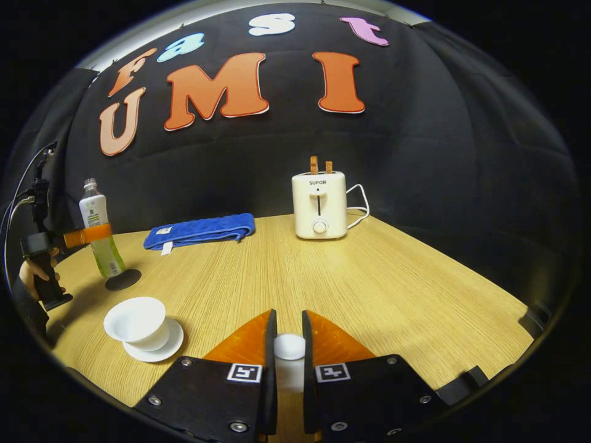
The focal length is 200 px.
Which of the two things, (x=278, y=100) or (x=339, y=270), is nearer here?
(x=339, y=270)

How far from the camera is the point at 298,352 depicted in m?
0.091

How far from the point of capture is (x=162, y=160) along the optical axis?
563 mm

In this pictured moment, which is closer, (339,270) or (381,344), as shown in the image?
(381,344)

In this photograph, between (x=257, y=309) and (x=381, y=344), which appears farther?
(x=257, y=309)

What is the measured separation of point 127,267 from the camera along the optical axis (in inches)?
13.56

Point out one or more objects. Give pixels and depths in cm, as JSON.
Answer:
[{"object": "wooden table", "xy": [384, 295], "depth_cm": 23.1}, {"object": "folded blue towel", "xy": [199, 232], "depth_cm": 51.3}, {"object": "white teacup lid", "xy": [290, 346], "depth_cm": 9.6}, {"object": "cream toaster", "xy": [319, 205], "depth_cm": 43.2}, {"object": "open white teacup", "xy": [136, 320], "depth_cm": 11.9}, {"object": "coaster", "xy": [122, 280], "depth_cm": 28.2}]

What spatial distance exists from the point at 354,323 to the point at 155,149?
2.630 feet

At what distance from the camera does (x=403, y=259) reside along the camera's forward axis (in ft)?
1.046

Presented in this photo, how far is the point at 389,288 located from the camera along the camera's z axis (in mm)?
244

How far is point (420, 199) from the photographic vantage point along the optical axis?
0.594 m

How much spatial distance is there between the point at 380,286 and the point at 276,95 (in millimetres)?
668

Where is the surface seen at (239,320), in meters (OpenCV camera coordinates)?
(-0.067, 0.138, 0.207)

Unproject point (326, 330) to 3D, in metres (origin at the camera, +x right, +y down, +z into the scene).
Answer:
(0.021, 0.080, 0.110)

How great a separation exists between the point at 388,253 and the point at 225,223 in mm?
459

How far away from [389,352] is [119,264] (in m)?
0.459

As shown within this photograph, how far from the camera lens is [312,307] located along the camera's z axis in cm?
22.7

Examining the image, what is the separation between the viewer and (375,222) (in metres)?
0.554
